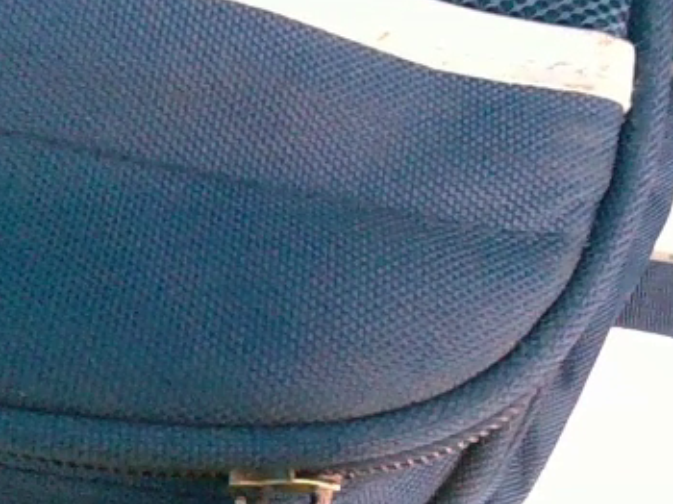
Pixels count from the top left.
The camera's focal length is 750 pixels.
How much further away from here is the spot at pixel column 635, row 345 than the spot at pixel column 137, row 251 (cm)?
16.3
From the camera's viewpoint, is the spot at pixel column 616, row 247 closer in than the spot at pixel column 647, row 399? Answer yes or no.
yes
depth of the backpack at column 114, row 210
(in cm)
8.3
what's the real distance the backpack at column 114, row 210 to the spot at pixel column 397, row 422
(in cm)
4.0
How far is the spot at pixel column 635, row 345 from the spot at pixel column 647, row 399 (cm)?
1.8
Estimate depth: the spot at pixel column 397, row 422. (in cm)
8.7
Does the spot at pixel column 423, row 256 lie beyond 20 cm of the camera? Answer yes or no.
no
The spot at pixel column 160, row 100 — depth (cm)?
8.4
